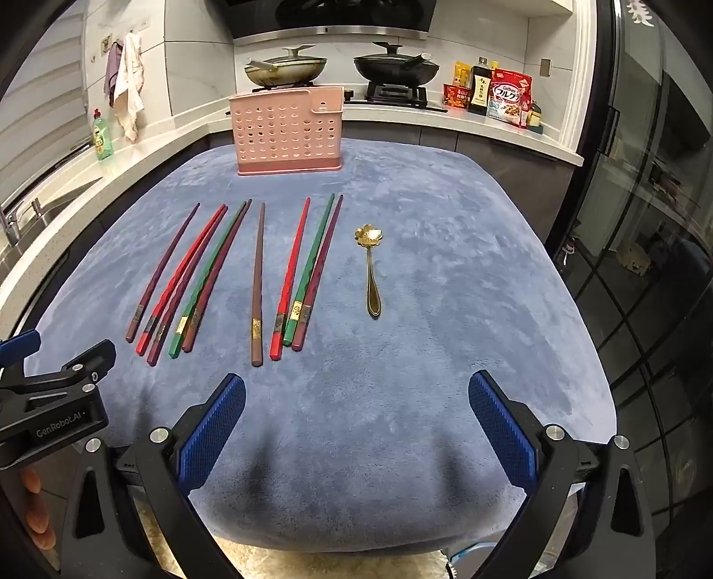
Estimate how far from the lens the small gold spoon at [371, 272] is. In cm, please. Round it.

26 cm

How far off is pixel [437, 115] from the small gold spoon at [371, 272]? In cm, please. Round it.

69 cm

Depth estimate for pixel [437, 115], please. In cm, please. Round it.

66 cm

Pixel [306, 270] from pixel [579, 188], distance? In cm, please. Round it.

116 cm

Depth to pixel [306, 270], please. In cm, please. Round it.

25 cm

